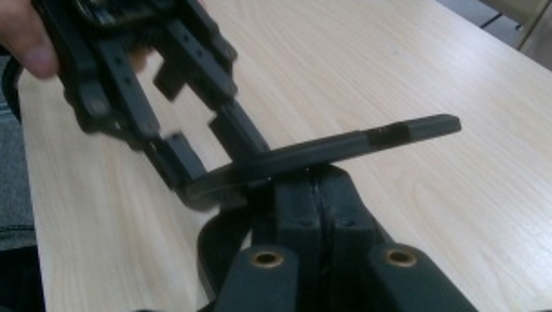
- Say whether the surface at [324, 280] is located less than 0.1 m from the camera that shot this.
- Yes
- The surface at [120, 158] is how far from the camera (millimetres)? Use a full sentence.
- The surface at [120, 158] is at a depth of 274 mm.
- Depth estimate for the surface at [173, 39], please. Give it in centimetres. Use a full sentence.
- From the lens, the surface at [173, 39] is about 20.3 cm away.
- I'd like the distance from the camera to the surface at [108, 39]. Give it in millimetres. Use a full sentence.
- The range from the camera to the surface at [108, 39] is 179 mm.
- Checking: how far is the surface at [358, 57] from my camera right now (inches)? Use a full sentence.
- In camera coordinates, the surface at [358, 57] has a depth of 17.6 in.
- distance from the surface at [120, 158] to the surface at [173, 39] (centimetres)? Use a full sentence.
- Going straight from the surface at [120, 158] to the surface at [173, 39] covers 10.9 cm.
